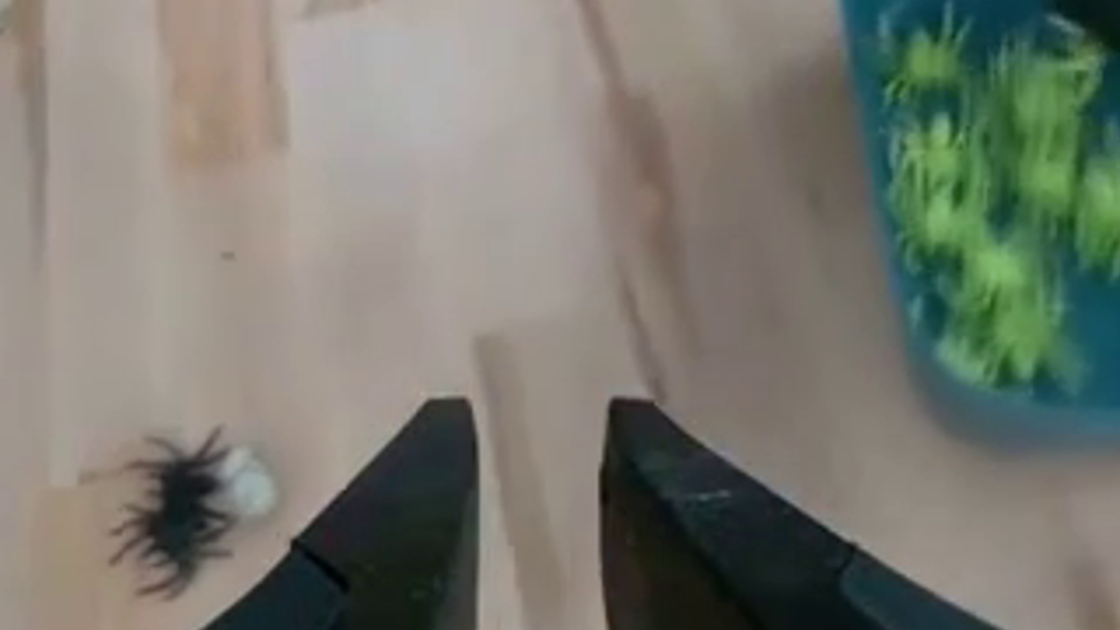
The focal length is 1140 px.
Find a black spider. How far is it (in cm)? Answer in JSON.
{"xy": [173, 526], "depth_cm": 31.1}
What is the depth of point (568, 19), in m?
0.353
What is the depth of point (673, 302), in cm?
30.5
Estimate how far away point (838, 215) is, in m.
0.303
